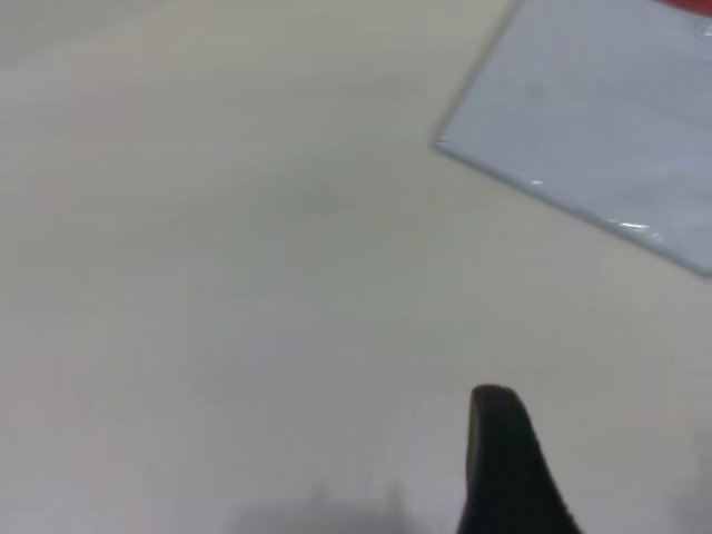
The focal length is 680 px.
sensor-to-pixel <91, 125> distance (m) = 0.55
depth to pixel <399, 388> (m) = 0.48
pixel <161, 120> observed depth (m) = 0.55
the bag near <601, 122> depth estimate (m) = 0.56
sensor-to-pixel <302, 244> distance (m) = 0.52
